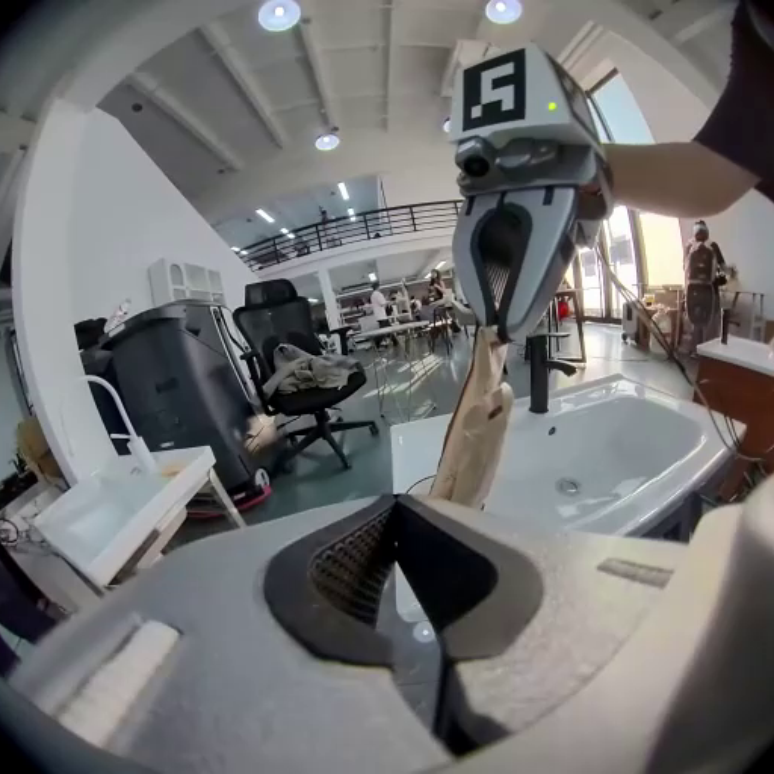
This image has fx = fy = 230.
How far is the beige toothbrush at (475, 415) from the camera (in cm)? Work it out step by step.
True size: about 3.3 cm
Edge pixels: (455, 410), (506, 424)
Size in the image = sqrt((506 - 455)^2 + (424 - 410)^2) = 53 px
Distance = focal length * true size / size in the image = 230 * 3.3 / 53 = 14.3 cm
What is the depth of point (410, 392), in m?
2.235
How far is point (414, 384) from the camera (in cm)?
243.1
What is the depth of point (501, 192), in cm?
12.6
